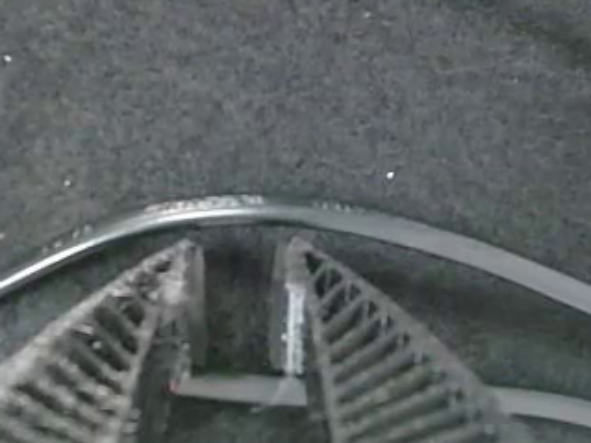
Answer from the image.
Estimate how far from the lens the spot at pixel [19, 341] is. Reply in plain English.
Looks like 129 millimeters.
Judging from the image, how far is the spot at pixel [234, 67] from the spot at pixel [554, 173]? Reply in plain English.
~59 millimeters
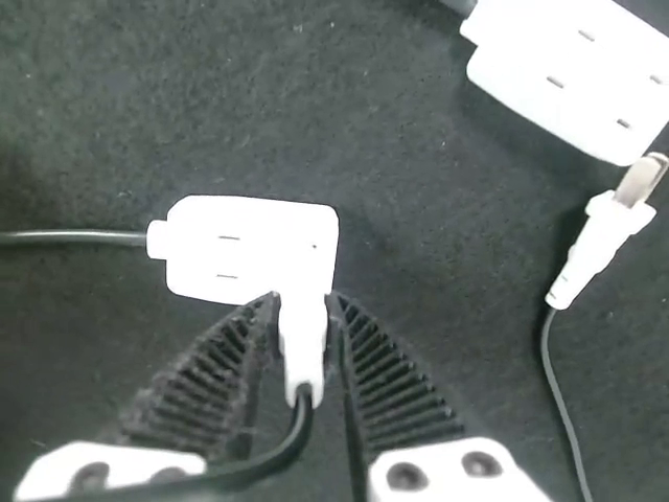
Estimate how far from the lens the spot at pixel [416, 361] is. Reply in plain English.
Looks like 103 millimeters.
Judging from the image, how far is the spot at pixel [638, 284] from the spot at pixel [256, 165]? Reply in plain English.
~133 millimeters
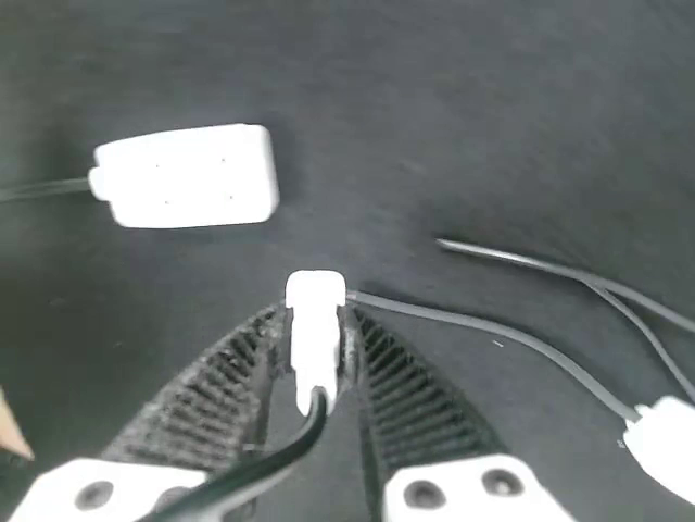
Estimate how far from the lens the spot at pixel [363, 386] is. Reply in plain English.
Looks like 101 millimeters.
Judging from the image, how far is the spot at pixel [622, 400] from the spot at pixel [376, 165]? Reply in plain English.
~144 millimeters
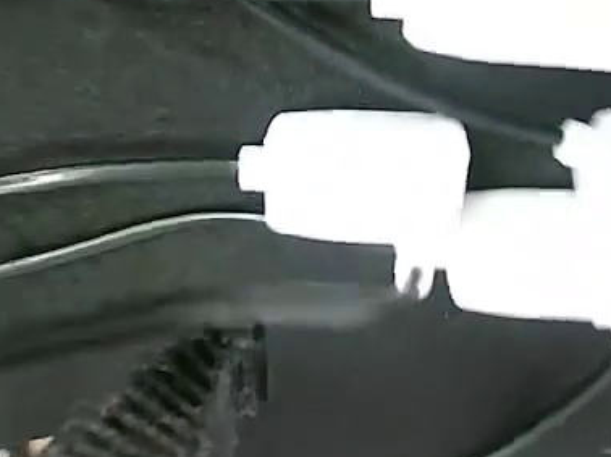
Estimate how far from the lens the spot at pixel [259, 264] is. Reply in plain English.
Looks like 220 millimeters.
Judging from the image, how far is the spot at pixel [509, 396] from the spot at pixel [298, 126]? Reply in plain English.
~118 millimeters
